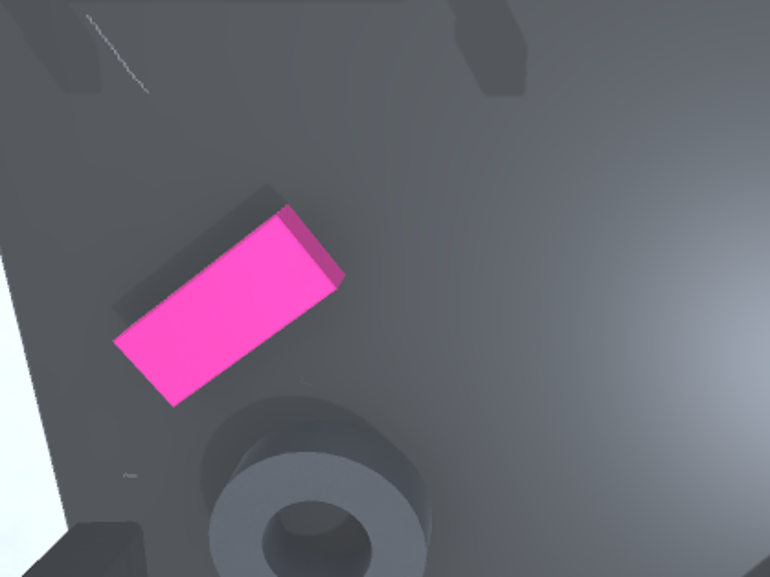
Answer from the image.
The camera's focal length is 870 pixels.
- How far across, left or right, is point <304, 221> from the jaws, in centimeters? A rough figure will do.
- Left 4 centimeters
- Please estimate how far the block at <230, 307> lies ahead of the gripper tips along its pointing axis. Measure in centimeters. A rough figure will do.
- 11 centimeters
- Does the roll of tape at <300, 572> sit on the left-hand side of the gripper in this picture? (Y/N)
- Y
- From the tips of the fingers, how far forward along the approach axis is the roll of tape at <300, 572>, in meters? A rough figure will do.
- 0.13 meters
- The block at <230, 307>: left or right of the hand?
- Left
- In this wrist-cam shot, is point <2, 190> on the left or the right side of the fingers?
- Left
